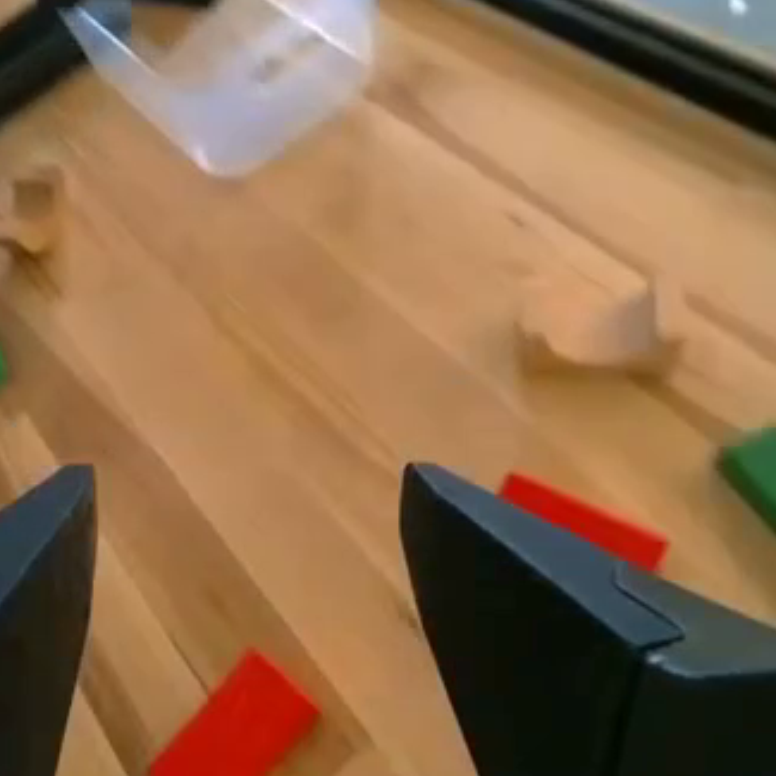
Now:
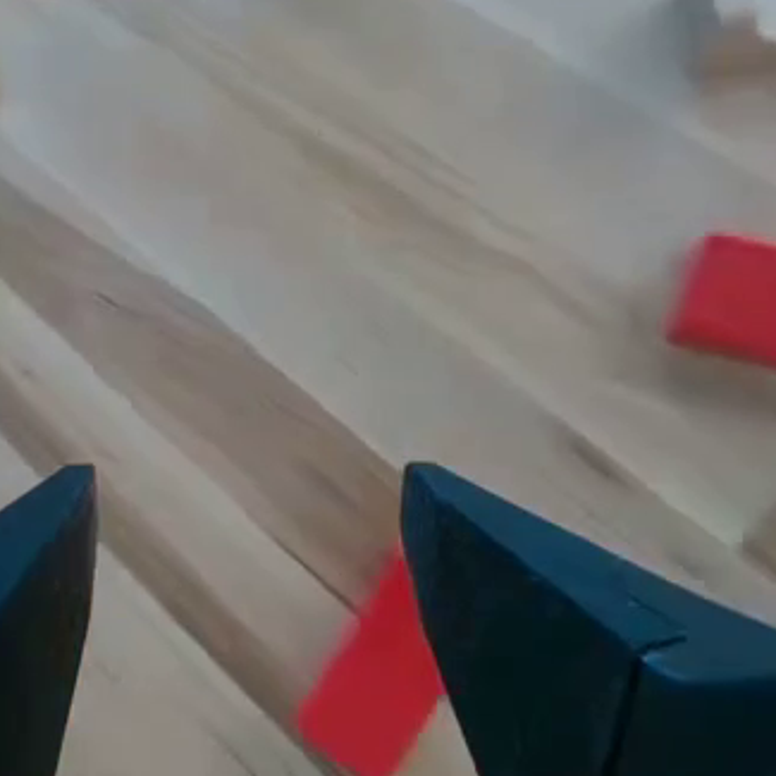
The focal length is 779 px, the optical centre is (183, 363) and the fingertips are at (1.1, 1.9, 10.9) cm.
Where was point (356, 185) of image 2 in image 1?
[291, 402]
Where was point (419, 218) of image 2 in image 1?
[327, 431]
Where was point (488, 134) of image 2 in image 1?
[385, 387]
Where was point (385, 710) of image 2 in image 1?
[220, 764]
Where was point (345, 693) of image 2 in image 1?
[186, 752]
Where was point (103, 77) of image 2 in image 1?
[138, 298]
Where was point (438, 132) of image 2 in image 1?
[353, 379]
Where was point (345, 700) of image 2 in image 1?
[186, 757]
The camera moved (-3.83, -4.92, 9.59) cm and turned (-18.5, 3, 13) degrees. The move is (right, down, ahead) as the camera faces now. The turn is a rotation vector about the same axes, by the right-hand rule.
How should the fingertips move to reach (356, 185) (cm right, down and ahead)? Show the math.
Same point in image 1: (291, 402)
Lens distortion: small
Corrected for the turn = (291, 402) rotated by (18.5, -3, -13) degrees = (230, 126)
Shift in x = 230 - 356 = -126 px
Pixels from centre = 230 - 183 = 47 px
Depth = (focal length · move right - pixels from centre · move ahead) / shift = (779 · (-3.83) - 47 · 9.59) / (-126) = (-2983.57 - 450.73) / (-126) = -3434.3 / (-126) = 27.3 cm
Right of the camera = (x - centre x) · depth / focal length = (356 - 183) · 27.3 / 779 = 6.1 cm
Down from the camera = (y - centre y) · depth / focal length = (185 - 363) · 27.3 / 779 = -6.2 cm
Offset = (right, down, depth) - fingertips = (6.1, -6.2, 27.3) - (1.1, 1.9, 10.9) = (5.0, -8.1, 16.4) cm
If I closed now, would that point be between the fingertips? no
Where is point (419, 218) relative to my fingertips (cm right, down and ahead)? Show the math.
Same point in image 1: (327, 431)
Lens distortion: small
Corrected for the turn = (327, 431) rotated by (18.5, -3, -13) degrees = (272, 148)
Shift in x = 272 - 419 = -147 px
Pixels from centre = 272 - 183 = 89 px
Depth = (focal length · move right - pixels from centre · move ahead) / shift = (779 · (-3.83) - 89 · 9.59) / (-147) = (-2983.57 - 853.51) / (-147) = -3837.08 / (-147) = 26.1 cm
Right of the camera = (x - centre x) · depth / focal length = (419 - 183) · 26.1 / 779 = 7.9 cm
Down from the camera = (y - centre y) · depth / focal length = (218 - 363) · 26.1 / 779 = -4.9 cm
Offset = (right, down, depth) - fingertips = (7.9, -4.9, 26.1) - (1.1, 1.9, 10.9) = (6.8, -6.8, 15.2) cm
If I closed now, would that point be between the fingertips? no
